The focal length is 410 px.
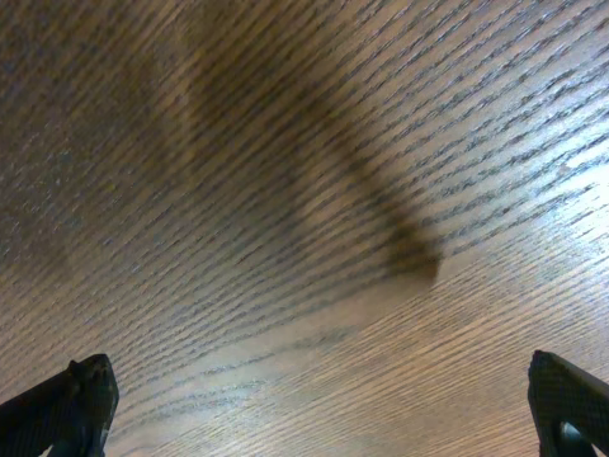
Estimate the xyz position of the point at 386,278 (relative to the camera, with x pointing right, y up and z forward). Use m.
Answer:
(0.023, -0.014, 0.117)

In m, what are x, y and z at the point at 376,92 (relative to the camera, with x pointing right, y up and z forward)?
(0.016, 0.030, 0.091)

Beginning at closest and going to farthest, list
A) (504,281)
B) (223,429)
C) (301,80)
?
(301,80)
(504,281)
(223,429)

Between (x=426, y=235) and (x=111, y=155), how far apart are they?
83 mm

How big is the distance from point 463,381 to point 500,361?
0.014 m

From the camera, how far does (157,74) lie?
92mm

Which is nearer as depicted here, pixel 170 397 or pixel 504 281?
pixel 504 281

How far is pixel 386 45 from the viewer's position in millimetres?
86

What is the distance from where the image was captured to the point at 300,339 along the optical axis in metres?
0.131

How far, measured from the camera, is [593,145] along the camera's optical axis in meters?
0.094

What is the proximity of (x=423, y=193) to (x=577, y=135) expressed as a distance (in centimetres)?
3.7

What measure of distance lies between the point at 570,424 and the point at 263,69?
9.3 cm

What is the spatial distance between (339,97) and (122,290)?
85 millimetres

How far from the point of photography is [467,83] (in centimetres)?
8.9

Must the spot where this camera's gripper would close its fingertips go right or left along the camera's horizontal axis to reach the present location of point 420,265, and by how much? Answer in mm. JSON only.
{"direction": "right", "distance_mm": 31}

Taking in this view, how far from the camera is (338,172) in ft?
0.332

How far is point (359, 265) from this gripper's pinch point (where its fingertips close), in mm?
34

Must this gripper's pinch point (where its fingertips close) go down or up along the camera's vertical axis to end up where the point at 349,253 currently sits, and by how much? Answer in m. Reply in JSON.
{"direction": "up", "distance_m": 0.028}

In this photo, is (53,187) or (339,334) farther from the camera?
(339,334)

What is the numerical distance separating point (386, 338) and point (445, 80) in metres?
0.077

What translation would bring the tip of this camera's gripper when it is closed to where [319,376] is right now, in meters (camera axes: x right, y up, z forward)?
(0.003, -0.015, 0.044)

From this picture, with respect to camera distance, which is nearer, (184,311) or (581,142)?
(581,142)

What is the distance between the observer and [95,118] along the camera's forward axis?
0.098 metres

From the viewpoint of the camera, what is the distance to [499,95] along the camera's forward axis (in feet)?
0.295

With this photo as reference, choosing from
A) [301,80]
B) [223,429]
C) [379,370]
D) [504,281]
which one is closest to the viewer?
[301,80]

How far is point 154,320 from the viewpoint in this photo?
130 millimetres

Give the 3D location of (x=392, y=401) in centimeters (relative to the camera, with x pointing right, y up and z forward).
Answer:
(3.1, -6.1, 14.3)
